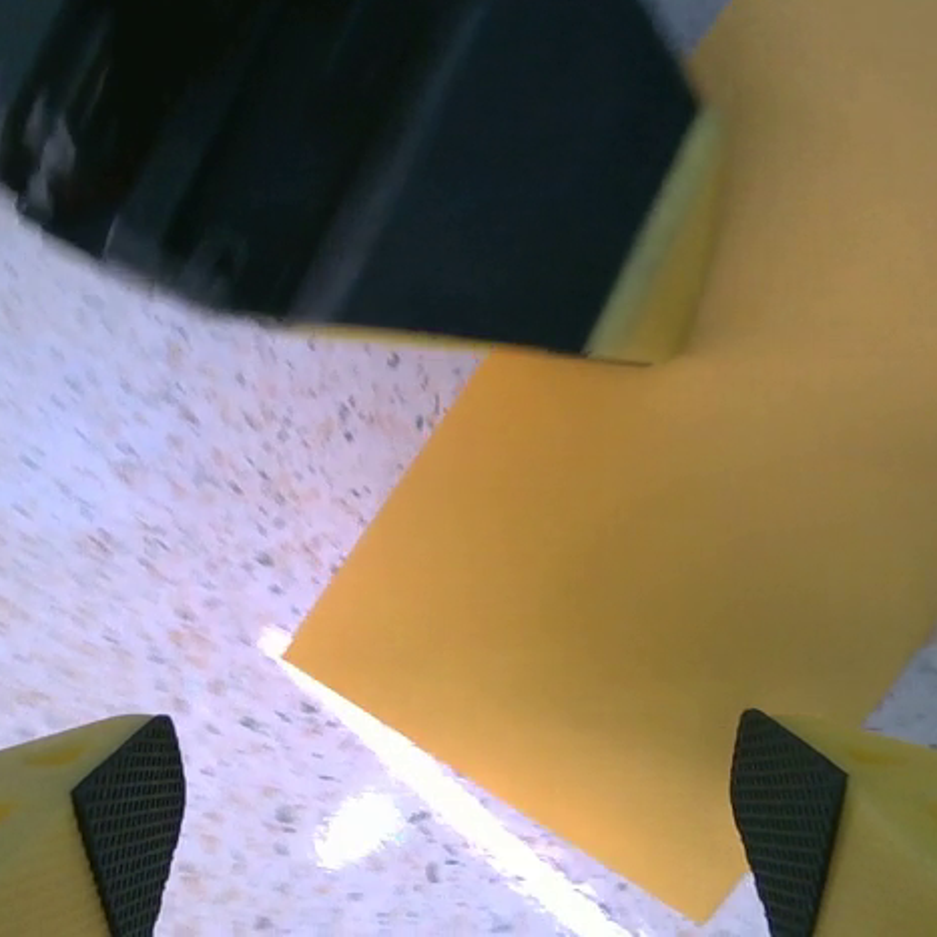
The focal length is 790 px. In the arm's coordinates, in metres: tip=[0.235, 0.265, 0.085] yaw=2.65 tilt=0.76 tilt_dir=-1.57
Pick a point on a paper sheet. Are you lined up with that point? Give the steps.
Paper sheet: pixel (618, 556)
Spot straight below the gripper: (607, 695)
Error right in the picture ≈ 0.005 m
Error up in the picture ≈ 0.027 m
Picture right, in the arm's axes = (cos(yaw), sin(yaw)) = (cos(2.65), sin(2.65)) = (-0.882, 0.472)
Picture up, in the arm's axes = (-sin(yaw), cos(yaw)) = (-0.472, -0.882)
Move = error right × picture right + error up × picture up = 0.005 × (-0.882, 0.472) + 0.027 × (-0.472, -0.882) = (-0.017, -0.021) m
New position = tip + move = (0.235, 0.265) + (-0.017, -0.021) = (0.218, 0.244) m
Distance to move = √((-0.017)² + (-0.021)²) = 0.027 m
Lined up (within 0.02 m)? 0.027 ≥ 0.02, so no
